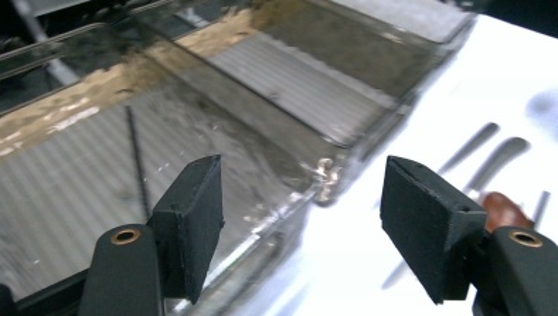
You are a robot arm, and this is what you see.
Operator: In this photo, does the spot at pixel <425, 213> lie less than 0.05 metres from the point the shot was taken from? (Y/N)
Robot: N
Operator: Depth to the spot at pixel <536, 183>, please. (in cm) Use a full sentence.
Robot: The range from the camera to the spot at pixel <536, 183> is 28.5 centimetres.
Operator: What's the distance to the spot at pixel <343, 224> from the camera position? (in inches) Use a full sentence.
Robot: The spot at pixel <343, 224> sits 9.8 inches from the camera.
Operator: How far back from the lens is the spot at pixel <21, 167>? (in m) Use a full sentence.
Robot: Along the camera's viewing axis, the spot at pixel <21, 167> is 0.270 metres out.
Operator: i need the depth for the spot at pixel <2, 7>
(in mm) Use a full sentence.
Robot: The depth of the spot at pixel <2, 7> is 1466 millimetres.
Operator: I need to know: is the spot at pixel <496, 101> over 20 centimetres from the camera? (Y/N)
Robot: Y
